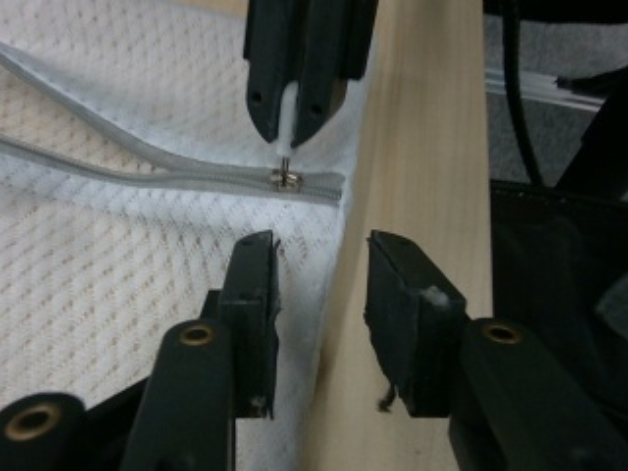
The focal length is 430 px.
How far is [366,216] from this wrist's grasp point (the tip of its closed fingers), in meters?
0.04

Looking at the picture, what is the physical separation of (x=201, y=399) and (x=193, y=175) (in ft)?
0.34

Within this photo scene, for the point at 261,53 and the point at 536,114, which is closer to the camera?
the point at 261,53

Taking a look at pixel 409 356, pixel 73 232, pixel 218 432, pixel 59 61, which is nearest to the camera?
pixel 218 432

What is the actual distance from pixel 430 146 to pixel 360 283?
0.07m

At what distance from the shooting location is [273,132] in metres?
0.12

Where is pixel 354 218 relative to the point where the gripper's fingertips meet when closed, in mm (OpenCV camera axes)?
(11, -13, 37)

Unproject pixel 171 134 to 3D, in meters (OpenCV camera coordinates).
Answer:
(-0.053, -0.037, 0.155)

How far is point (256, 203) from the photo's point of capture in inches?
5.52

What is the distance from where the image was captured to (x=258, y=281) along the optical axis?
3.02 inches

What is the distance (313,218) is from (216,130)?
5.2 cm

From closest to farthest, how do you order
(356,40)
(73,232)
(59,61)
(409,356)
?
(409,356)
(356,40)
(73,232)
(59,61)

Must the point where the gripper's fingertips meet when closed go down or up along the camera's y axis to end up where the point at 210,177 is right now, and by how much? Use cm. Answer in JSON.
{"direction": "up", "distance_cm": 2.7}

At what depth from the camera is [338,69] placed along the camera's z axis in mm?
111

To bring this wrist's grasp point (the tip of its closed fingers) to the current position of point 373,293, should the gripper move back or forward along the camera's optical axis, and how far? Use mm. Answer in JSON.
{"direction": "back", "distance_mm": 23}

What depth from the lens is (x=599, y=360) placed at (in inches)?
7.07

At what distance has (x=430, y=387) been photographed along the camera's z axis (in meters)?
0.07

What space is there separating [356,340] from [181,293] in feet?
0.18

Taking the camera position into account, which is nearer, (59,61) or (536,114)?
(59,61)

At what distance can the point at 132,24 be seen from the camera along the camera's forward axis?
175 millimetres

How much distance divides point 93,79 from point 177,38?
0.04 metres

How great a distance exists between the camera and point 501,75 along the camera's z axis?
1.06m

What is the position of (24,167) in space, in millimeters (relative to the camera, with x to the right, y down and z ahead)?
(-99, -23, 139)

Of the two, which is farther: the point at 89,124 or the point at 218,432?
the point at 89,124

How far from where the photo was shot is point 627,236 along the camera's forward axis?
0.927 feet

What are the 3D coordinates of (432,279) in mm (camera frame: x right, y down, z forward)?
(20, 8, 75)

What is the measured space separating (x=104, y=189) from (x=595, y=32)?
4.932 ft
